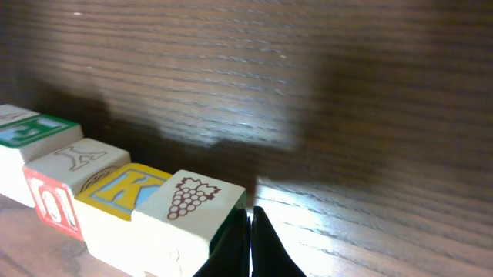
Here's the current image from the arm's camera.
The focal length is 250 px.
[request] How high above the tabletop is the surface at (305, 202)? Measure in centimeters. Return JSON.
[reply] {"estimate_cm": 0.0}
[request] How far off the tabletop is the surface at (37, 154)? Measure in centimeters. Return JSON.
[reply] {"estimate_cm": 2.9}
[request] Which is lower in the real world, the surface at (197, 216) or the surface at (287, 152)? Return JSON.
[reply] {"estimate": "surface at (287, 152)"}
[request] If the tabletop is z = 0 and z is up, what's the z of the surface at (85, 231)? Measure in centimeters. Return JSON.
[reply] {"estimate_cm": 3.6}
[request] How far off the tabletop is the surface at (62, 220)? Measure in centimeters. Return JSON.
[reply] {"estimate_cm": 3.5}
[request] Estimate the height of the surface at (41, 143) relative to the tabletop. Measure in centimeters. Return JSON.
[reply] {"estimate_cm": 2.7}
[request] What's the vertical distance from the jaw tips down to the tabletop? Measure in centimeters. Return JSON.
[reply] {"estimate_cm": 2.3}
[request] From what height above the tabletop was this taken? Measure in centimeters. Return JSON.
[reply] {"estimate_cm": 10.5}
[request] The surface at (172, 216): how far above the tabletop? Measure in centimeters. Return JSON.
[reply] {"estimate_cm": 3.8}
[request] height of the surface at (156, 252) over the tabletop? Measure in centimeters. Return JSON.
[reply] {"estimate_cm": 3.9}
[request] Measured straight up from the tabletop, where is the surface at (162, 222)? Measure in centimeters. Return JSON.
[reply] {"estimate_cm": 4.1}
